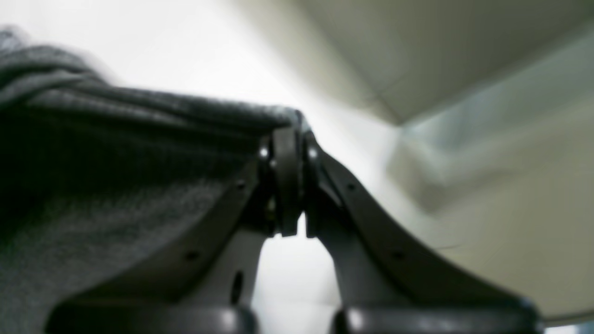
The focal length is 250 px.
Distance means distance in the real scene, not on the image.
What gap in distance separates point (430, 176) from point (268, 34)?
1.384 feet

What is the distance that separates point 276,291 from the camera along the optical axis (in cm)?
32.0

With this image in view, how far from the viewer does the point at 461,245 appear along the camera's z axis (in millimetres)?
386

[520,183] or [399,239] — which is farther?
[520,183]

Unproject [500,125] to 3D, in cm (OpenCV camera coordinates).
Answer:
(36.8, -7.5, 45.9)

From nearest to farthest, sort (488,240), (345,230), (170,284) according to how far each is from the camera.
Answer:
(170,284)
(345,230)
(488,240)

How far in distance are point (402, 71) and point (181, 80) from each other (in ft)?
1.181

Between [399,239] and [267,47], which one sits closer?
[399,239]

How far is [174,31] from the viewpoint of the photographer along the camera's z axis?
0.355 m

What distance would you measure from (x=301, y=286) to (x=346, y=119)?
1.016 ft

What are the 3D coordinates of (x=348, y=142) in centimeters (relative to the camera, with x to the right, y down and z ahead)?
(9.4, -4.7, 47.7)

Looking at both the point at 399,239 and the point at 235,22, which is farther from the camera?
the point at 235,22

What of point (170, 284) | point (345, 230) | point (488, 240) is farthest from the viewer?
point (488, 240)

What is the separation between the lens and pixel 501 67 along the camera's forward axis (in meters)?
0.388

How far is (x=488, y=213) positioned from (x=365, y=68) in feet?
1.029

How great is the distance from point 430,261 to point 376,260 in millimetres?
12

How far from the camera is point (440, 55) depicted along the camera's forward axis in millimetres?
408

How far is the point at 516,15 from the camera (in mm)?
340

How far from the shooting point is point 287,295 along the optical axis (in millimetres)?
326

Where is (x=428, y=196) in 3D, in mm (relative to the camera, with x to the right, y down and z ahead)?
(257, 58, 504)

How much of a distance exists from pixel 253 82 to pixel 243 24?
0.369 ft

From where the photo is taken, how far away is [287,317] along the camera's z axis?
0.317 metres

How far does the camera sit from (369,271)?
0.198ft
